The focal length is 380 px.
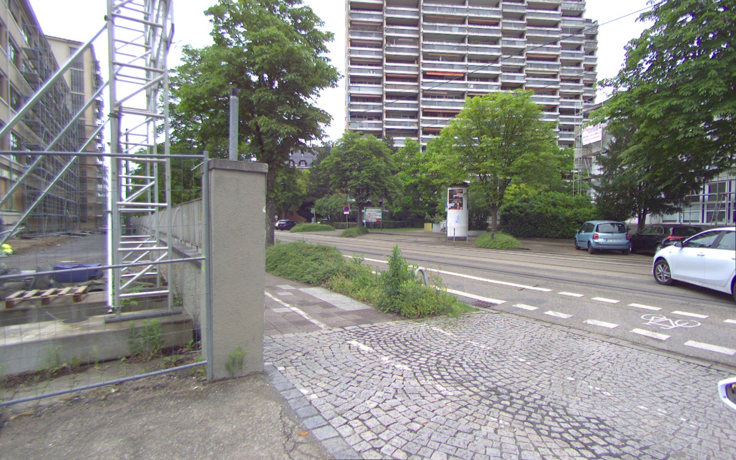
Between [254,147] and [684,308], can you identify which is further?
[254,147]

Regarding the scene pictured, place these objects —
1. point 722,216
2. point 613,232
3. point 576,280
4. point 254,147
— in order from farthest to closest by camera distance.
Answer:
point 722,216 > point 613,232 > point 254,147 > point 576,280

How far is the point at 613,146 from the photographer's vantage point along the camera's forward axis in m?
22.6

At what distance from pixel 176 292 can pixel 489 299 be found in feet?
19.6

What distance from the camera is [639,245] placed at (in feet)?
57.8

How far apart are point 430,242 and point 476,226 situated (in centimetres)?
1093

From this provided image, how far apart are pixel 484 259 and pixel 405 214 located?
1697 inches

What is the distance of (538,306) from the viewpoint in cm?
732

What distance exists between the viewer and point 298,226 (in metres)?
49.7

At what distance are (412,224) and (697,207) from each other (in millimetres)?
30696

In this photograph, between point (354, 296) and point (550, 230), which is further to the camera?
point (550, 230)

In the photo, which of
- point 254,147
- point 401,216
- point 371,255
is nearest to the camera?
point 254,147

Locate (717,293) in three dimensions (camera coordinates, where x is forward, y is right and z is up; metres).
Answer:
(7.95, 7.31, -1.23)

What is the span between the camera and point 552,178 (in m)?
51.1

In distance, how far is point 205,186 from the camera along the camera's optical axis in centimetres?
339

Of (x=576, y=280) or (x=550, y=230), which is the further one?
(x=550, y=230)

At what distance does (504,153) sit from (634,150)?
7876mm

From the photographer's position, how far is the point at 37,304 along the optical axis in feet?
16.9

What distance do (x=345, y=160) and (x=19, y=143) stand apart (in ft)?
98.9

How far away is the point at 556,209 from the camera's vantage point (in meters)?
26.8

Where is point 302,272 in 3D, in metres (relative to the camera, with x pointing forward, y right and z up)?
(9.92, -1.81, -1.00)

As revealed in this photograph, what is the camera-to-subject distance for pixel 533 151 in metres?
25.7

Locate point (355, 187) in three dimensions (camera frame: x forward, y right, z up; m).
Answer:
(43.50, -1.76, 5.01)
